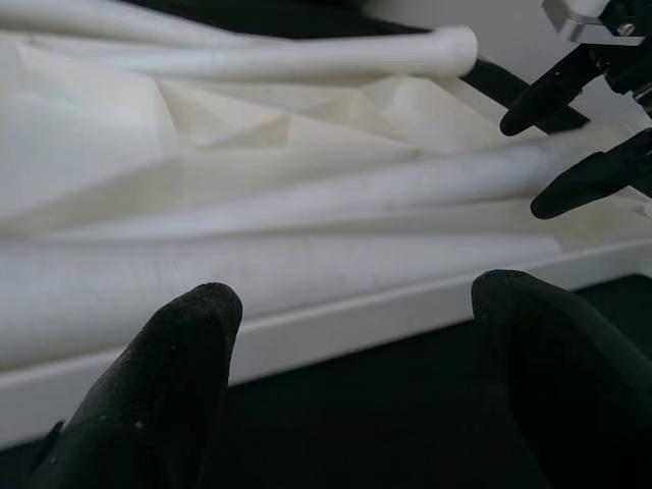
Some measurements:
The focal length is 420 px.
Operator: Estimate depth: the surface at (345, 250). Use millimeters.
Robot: 190 millimetres
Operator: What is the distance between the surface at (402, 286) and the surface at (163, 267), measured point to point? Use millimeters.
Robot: 99 millimetres
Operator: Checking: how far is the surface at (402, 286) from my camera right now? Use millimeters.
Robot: 185 millimetres
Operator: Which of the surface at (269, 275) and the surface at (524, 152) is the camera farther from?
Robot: The surface at (524, 152)
